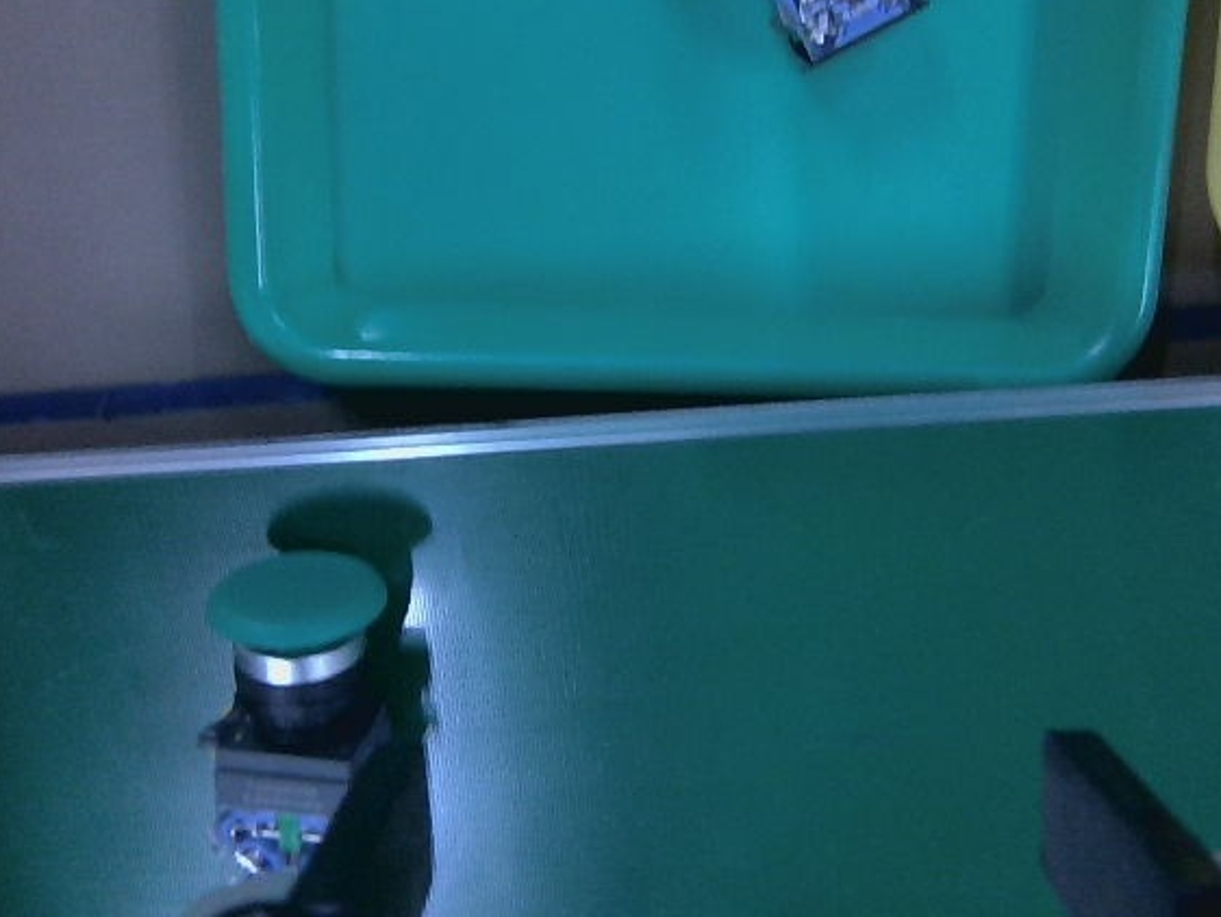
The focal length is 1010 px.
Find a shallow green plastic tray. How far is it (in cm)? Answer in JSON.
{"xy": [535, 155], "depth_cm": 28.4}
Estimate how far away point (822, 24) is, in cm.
26.8
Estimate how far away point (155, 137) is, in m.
0.29
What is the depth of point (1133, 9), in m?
0.26
